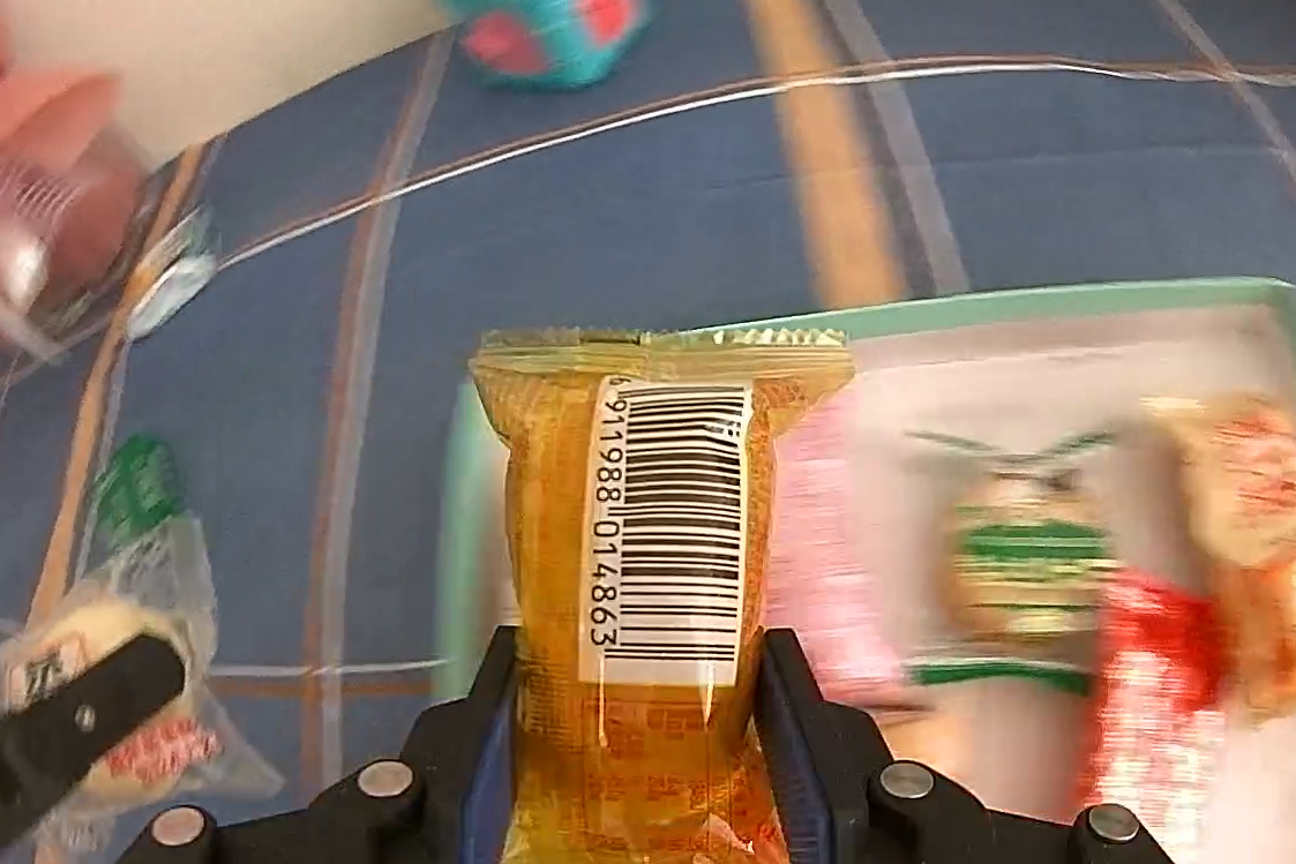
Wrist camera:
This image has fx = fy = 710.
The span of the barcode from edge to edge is 0.9 inches.
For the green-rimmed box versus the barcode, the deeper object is the green-rimmed box.
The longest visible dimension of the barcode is 1.9 inches.
